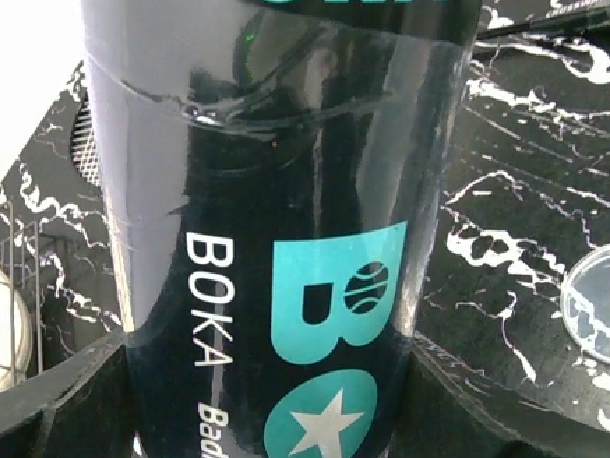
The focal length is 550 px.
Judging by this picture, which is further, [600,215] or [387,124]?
[600,215]

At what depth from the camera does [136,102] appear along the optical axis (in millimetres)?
79

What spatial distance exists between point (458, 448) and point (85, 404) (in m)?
0.07

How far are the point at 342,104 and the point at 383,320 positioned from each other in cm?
4.2

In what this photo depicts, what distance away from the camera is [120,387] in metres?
0.11

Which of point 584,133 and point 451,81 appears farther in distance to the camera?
point 584,133

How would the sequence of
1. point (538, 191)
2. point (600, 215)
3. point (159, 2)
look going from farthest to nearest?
point (538, 191)
point (600, 215)
point (159, 2)

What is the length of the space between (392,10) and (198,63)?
1.03 inches

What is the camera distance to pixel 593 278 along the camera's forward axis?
0.30 meters

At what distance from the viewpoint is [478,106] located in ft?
1.21

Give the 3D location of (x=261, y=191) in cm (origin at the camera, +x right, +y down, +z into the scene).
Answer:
(-0.6, -0.5, 8.0)

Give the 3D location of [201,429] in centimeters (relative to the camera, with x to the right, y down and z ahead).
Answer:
(-2.0, 3.9, 10.2)

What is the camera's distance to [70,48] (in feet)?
2.06

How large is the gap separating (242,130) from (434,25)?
30 mm

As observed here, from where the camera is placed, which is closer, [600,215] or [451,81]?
[451,81]

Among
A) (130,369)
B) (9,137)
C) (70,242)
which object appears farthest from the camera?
(9,137)

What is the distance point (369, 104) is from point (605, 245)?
0.27m

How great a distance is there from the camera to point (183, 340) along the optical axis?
0.09 meters

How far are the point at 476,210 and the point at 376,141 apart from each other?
27.7 cm

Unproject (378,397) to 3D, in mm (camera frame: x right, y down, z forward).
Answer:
(15, 34, 109)

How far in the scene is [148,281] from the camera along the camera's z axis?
0.09 meters

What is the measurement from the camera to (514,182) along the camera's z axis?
0.34m

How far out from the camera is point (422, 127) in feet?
0.28
